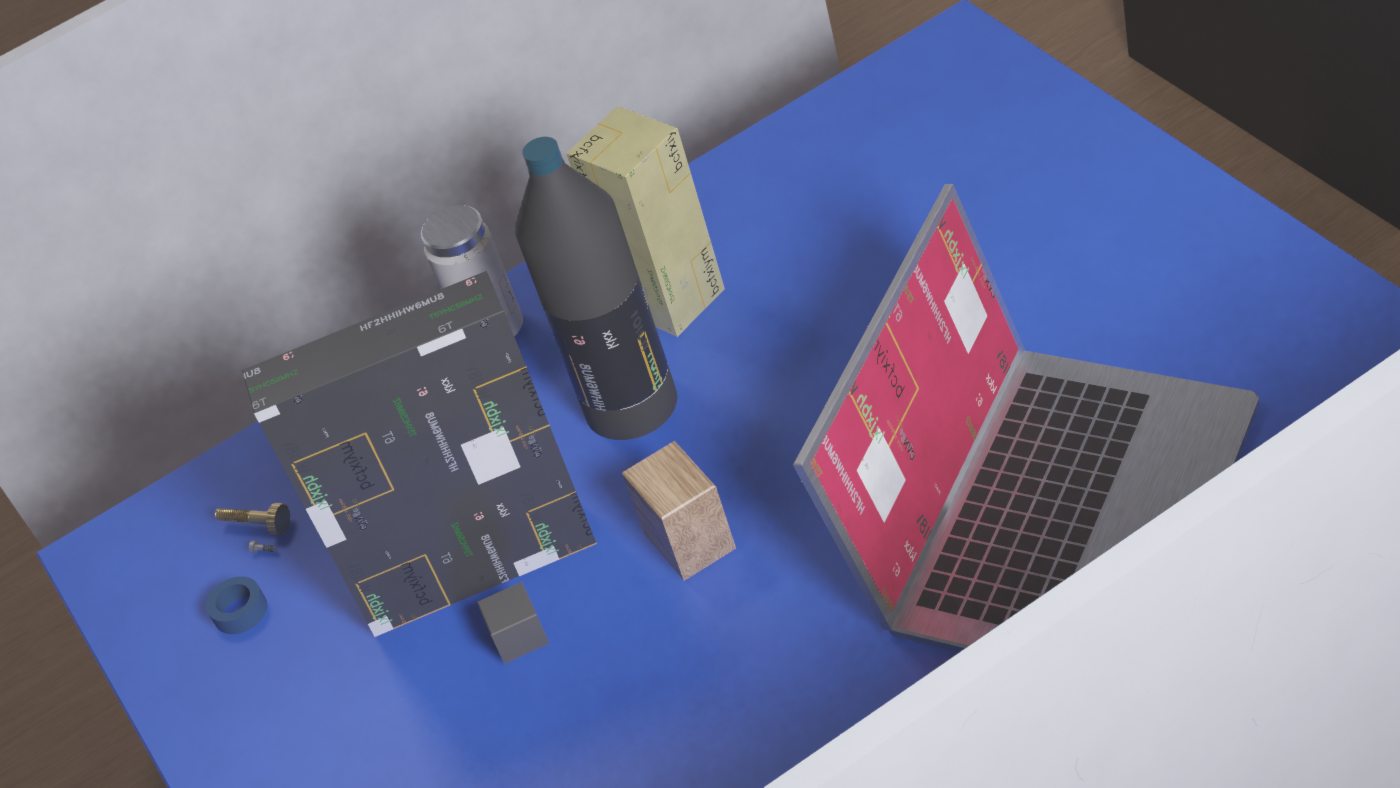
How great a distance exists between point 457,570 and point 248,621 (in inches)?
7.94

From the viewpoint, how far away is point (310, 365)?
1687mm

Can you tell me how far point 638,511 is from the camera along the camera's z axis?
6.061ft

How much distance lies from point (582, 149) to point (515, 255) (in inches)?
26.54

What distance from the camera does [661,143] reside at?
1.919m

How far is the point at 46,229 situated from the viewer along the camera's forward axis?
7.337ft

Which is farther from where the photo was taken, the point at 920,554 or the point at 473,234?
the point at 473,234

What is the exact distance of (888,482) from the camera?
1728 millimetres

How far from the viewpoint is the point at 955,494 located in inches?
71.62

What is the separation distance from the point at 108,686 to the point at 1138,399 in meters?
1.504

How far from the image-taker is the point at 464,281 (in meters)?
1.715

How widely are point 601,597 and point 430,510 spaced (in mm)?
166

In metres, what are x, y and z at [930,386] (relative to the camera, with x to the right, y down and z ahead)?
(0.189, -0.006, 1.779)

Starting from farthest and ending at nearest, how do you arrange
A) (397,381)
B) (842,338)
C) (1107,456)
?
1. (842,338)
2. (1107,456)
3. (397,381)

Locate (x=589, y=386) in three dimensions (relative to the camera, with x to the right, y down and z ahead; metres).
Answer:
(-0.098, -0.007, 1.919)

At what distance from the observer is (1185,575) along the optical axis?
128.9cm

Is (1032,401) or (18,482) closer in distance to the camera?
(1032,401)
